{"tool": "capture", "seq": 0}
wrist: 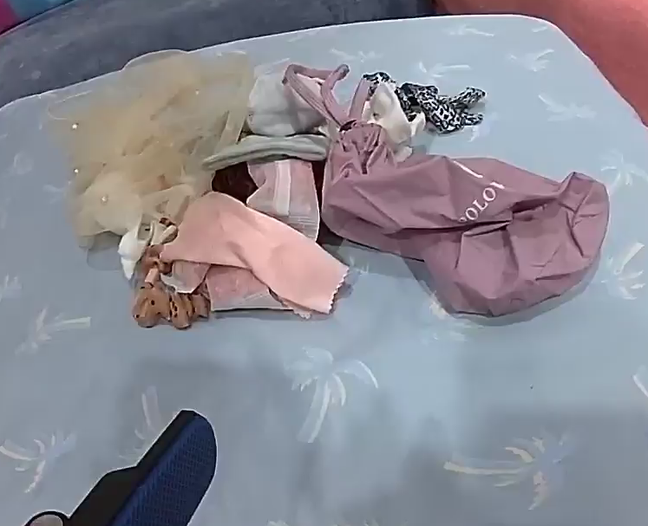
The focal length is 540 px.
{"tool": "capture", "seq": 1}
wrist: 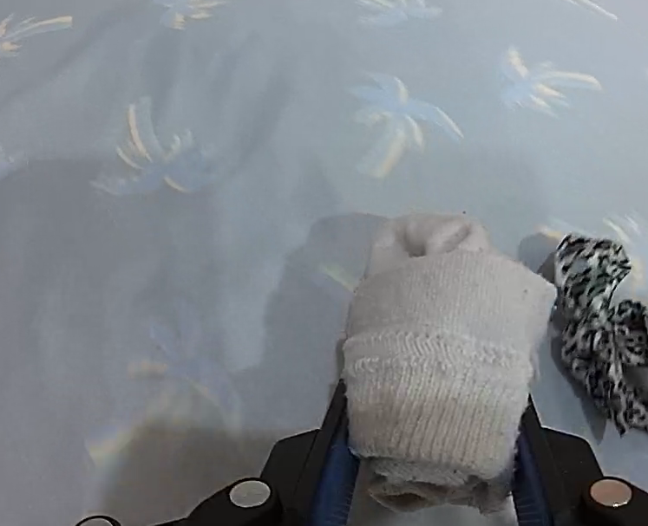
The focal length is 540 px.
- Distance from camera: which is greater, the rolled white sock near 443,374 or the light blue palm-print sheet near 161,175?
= light blue palm-print sheet
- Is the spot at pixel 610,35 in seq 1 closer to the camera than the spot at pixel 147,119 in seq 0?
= yep
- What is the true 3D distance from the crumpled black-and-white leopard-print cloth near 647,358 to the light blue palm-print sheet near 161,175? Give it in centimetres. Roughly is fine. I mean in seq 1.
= 17
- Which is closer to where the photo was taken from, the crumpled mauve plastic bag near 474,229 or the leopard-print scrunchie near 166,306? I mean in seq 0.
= crumpled mauve plastic bag
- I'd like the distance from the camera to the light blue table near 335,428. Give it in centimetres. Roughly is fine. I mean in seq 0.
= 24
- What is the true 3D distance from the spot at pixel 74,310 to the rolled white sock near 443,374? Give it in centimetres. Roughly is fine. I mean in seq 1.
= 12
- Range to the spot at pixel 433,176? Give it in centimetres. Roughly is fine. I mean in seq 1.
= 18
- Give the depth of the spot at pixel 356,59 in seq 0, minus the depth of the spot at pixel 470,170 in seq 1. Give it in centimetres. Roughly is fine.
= 29
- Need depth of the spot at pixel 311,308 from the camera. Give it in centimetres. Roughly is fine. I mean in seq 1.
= 16
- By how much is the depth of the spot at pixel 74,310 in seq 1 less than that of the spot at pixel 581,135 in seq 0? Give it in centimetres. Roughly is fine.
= 20
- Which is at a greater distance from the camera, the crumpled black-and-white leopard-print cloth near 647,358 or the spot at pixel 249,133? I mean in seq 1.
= spot at pixel 249,133
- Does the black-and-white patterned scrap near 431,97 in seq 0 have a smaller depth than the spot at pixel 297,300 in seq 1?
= nope
